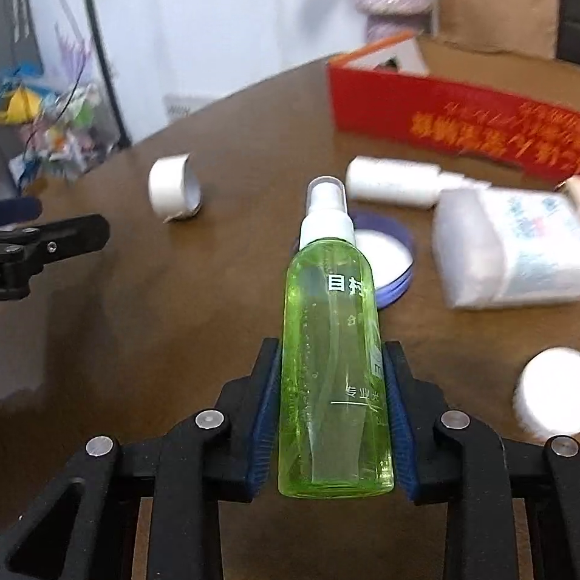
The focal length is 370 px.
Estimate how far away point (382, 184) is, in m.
0.24
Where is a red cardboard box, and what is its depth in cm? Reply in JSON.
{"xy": [496, 125], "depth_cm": 26.9}
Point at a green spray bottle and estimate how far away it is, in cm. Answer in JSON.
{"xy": [329, 325], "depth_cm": 10.5}
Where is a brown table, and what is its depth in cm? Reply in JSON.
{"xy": [192, 374], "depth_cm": 16.6}
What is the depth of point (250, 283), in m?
0.21
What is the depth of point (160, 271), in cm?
22.3
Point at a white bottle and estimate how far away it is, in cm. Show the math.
Pixel: (393, 183)
Endpoints: (405, 206), (411, 161)
Apparent span = sqrt((411 - 405)**2 + (206 - 161)**2) = 45 px
Real span ~ 3.1 cm
Depth = focal length * real span / apparent span = 370 * 3.1 / 45 = 25.5 cm
